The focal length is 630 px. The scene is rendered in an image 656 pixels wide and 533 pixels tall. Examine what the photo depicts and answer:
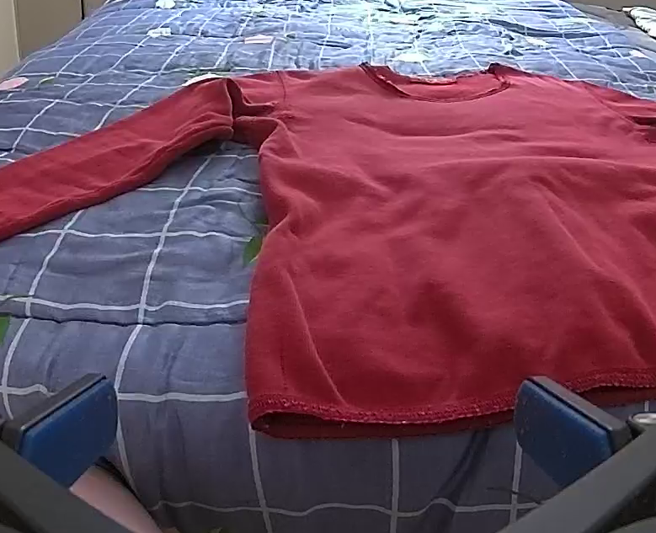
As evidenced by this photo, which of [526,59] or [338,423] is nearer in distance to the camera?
[338,423]

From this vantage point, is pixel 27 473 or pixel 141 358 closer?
pixel 27 473

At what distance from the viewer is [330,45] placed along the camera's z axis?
834mm

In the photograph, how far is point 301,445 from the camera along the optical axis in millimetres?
281

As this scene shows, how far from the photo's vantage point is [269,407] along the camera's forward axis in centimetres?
26.7

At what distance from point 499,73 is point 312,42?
0.281 m

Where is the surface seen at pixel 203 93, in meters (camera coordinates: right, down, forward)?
(-0.115, -0.158, 0.550)

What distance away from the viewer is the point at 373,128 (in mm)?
531

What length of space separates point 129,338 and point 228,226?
11.9 centimetres

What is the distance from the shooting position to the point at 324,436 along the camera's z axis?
277mm

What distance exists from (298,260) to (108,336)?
0.117 meters

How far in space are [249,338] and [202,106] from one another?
12.15 inches

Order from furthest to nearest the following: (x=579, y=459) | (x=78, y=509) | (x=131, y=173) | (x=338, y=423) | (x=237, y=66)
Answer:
(x=237, y=66)
(x=131, y=173)
(x=338, y=423)
(x=579, y=459)
(x=78, y=509)

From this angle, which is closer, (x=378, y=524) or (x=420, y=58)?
(x=378, y=524)

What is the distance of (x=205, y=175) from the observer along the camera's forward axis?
0.471m

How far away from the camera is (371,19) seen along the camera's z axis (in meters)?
1.001

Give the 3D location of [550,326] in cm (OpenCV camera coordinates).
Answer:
(11.5, 3.2, 30.7)

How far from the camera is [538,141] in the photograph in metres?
0.534

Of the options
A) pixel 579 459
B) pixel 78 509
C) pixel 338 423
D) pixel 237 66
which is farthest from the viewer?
pixel 237 66

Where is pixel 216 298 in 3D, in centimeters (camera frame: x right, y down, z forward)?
(-6.2, 1.8, 34.6)

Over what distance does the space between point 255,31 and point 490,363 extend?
0.752 meters

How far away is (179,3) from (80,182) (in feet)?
2.571

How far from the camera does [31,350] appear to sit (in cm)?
29.8
